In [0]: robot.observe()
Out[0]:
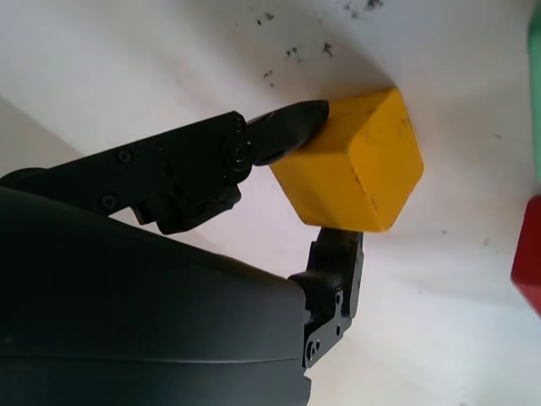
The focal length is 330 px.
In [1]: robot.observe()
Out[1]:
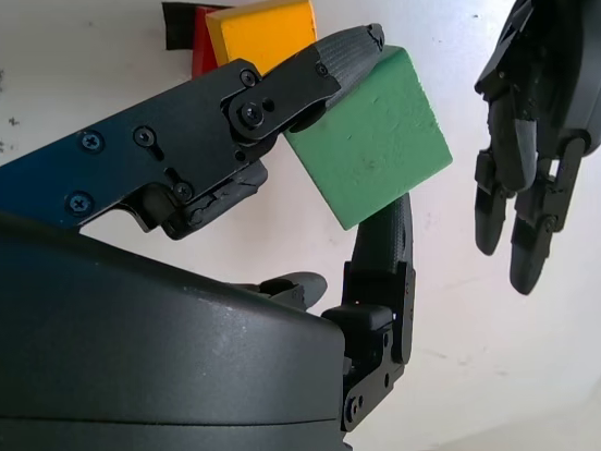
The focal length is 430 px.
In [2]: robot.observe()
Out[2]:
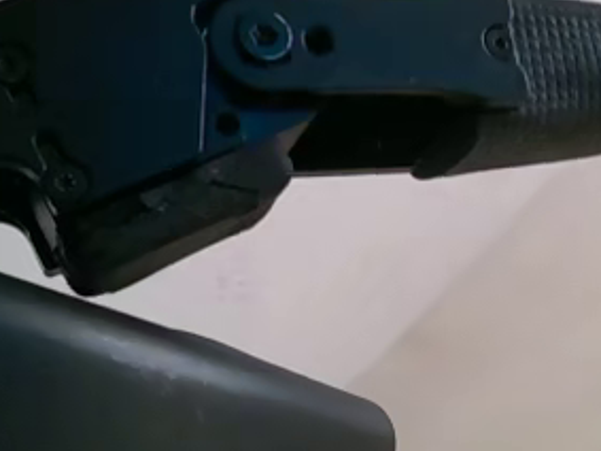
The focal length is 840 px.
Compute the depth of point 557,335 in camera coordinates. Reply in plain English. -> From the viewpoint of this photo, point 557,335 is 99.2 centimetres away.
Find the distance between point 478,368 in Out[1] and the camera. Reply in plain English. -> The depth of point 478,368 in Out[1] is 59.5 centimetres.
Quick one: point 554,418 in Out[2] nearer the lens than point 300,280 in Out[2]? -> no
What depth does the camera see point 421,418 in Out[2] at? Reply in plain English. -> The image puts point 421,418 in Out[2] at a depth of 93.0 centimetres.
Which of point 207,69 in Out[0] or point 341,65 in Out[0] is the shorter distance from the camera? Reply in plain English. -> Out of point 207,69 in Out[0] and point 341,65 in Out[0], closest to the camera is point 341,65 in Out[0].
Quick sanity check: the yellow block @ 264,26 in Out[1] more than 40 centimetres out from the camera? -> no
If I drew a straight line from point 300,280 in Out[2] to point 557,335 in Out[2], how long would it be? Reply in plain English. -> Measured in 3D, the distance from point 300,280 in Out[2] to point 557,335 in Out[2] is 53.6 centimetres.
